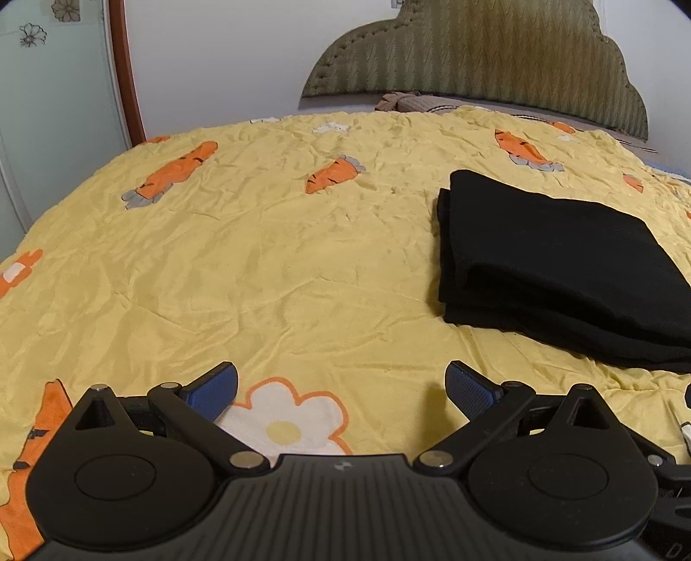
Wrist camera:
By how much does the camera's distance to the point at x=320, y=70 exceed its distance to the point at x=519, y=142? I need it in cm. No need to be exact. Don't use digits.
Fifty-seven centimetres
Pick the nearer of the point at x=150, y=288 and the point at x=275, y=87.
The point at x=150, y=288
How do the point at x=378, y=148 and the point at x=328, y=370 compare, which is closer to the camera?
The point at x=328, y=370
how far away is the point at x=584, y=327 from the camera in this shot
I need it in cm. No need to be exact. Don't use digits.
Sixteen centimetres
Say how far the point at x=328, y=370 is from the point at x=584, y=327. I need it in cm. No need to be exact. Don't use digits.
Sixteen centimetres
how far away is the point at x=275, y=87 from the point at x=150, y=288
I need it in cm. No need to be exact. Don't use digits.
One hundred twenty-three centimetres
